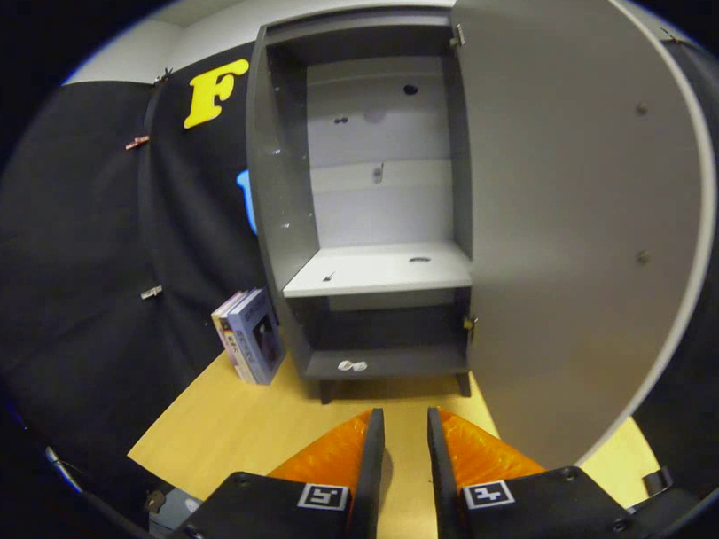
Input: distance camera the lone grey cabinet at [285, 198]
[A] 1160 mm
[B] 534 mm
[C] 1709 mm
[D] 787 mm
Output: B
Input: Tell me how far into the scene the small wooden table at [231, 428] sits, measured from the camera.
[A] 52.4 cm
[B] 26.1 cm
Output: A
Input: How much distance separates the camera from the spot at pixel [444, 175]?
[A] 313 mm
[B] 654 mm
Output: B
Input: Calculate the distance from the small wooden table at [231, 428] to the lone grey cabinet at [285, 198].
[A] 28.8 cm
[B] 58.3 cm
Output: B
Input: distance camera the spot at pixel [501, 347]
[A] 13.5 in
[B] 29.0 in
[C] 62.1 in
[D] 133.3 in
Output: A
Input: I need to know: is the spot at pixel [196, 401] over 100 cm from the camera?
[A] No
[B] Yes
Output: A
